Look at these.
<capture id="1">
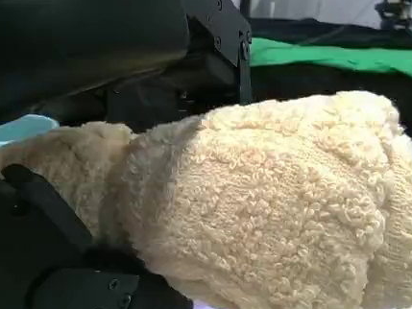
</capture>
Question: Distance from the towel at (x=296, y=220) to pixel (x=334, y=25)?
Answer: Roughly 1083mm.

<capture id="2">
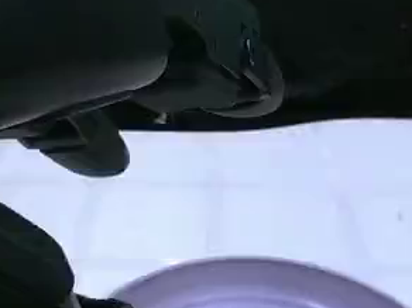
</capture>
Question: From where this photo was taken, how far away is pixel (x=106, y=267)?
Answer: Its depth is about 335mm.

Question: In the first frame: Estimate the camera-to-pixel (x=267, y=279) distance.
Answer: It's 95mm away.

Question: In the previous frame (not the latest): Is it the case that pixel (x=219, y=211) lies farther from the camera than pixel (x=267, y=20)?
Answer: No

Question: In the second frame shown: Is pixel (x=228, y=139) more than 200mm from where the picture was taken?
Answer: Yes

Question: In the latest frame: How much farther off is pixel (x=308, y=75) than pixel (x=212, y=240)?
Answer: Around 451mm deeper.

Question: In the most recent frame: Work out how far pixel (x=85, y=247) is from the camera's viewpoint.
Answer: I'd say 351mm.

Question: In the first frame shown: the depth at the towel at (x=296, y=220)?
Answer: Approximately 94mm.

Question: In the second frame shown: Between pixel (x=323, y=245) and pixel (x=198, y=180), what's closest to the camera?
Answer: Closer: pixel (x=323, y=245)

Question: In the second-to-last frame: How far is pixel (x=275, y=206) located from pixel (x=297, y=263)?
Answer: Around 15mm.

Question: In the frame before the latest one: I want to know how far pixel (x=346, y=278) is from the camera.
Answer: It's about 93mm away.

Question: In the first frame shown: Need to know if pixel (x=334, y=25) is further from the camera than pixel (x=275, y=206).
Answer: Yes

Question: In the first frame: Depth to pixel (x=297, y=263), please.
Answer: 94mm from the camera.

